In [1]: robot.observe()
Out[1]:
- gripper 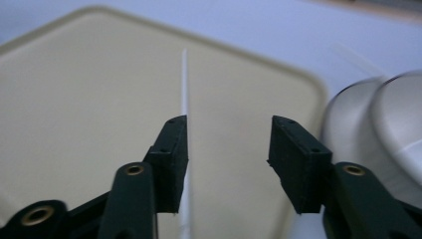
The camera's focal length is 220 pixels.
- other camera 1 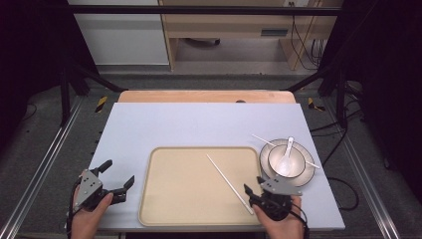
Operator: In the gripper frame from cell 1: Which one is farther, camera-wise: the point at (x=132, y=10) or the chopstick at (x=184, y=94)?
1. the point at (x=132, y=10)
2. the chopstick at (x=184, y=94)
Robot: 1.
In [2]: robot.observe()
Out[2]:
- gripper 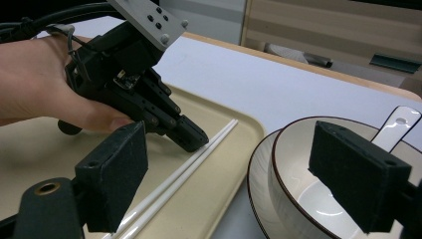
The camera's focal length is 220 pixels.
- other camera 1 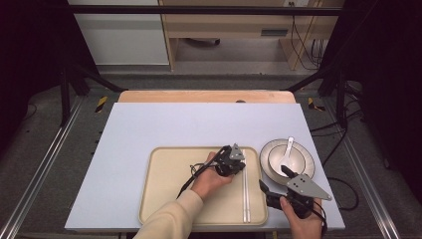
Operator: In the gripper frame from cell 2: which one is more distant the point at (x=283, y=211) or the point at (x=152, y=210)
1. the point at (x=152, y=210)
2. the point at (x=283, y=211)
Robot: 1.
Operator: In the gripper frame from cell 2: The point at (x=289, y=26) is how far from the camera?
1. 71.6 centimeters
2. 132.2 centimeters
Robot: 2.
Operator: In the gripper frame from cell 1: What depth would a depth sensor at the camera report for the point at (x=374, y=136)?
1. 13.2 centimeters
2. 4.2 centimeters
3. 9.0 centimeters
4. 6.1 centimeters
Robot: 1.
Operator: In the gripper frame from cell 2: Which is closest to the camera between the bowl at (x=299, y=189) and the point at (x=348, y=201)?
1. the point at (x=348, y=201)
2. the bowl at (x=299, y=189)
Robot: 1.
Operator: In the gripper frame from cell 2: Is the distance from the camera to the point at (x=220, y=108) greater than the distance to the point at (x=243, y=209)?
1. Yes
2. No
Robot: 1.
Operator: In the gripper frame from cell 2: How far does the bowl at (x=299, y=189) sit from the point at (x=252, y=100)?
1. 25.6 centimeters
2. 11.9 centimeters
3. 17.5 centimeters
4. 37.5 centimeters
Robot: 3.
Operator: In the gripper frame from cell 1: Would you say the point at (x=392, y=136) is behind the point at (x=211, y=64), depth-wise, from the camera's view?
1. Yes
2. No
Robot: 2.
